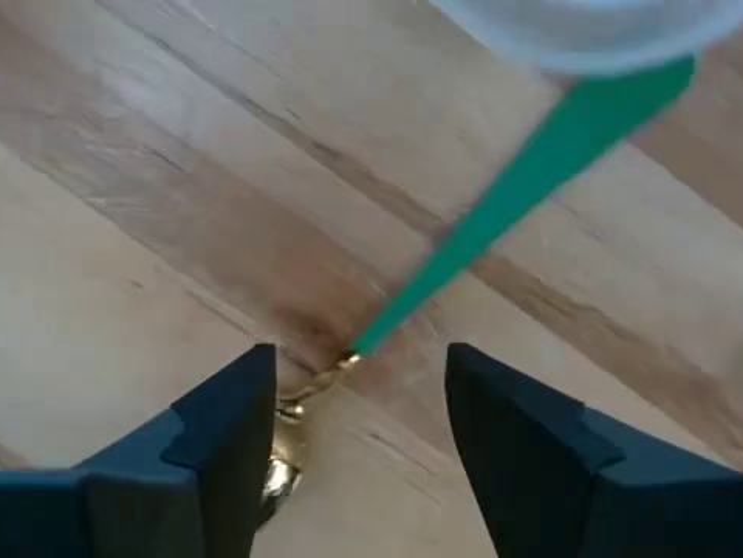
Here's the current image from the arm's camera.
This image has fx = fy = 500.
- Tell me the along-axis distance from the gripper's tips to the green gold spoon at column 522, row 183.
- about 2 cm
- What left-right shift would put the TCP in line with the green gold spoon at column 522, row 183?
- right: 4 cm
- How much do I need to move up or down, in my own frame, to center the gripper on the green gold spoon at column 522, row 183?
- up: 4 cm
